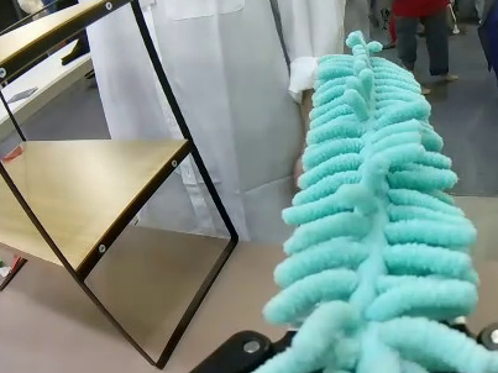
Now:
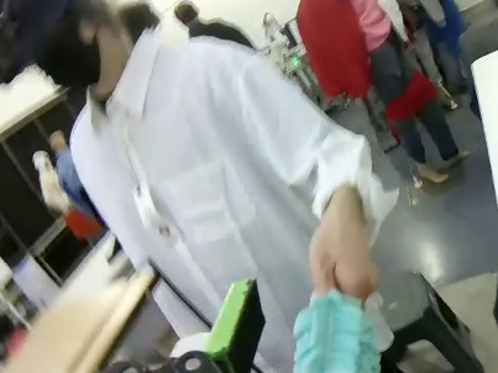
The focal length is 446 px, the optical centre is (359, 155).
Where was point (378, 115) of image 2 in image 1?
[379, 12]
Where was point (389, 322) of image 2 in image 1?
hidden
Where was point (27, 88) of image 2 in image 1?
out of view
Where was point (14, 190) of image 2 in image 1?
out of view
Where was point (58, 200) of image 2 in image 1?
[30, 7]
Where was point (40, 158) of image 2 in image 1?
out of view
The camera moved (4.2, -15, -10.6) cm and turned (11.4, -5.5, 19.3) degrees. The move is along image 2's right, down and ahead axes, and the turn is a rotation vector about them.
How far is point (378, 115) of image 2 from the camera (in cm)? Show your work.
In image 1: (379, 12)
Lens distortion: too large to triangulate
Depth ≈ 296.8 cm
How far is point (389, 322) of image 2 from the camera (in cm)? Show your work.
In image 1: hidden, so can't triangulate
Depth ≈ 129.9 cm
